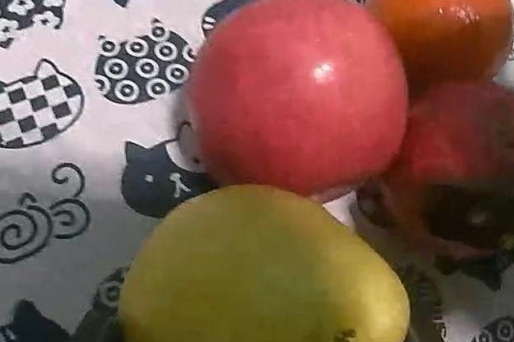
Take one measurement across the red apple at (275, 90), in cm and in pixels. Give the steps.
Real size: about 7.0 cm
Endpoints: (190, 77), (406, 111)
Size in the image = sqrt((406 - 190)^2 + (111 - 77)^2) = 219 px
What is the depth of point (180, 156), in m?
0.18
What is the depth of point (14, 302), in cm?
15.1
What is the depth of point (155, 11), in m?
0.20
